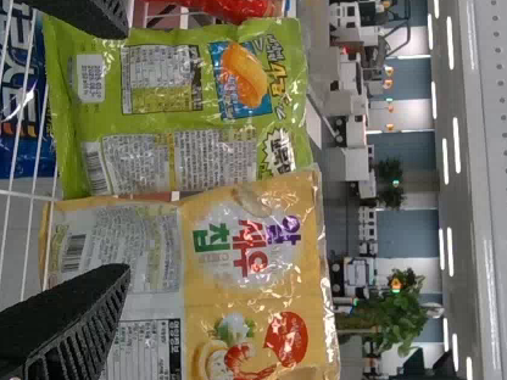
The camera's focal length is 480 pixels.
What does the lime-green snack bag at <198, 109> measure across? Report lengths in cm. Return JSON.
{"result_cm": 14}
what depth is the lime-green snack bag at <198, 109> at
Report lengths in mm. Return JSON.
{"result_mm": 409}
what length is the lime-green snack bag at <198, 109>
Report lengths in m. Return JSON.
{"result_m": 0.22}
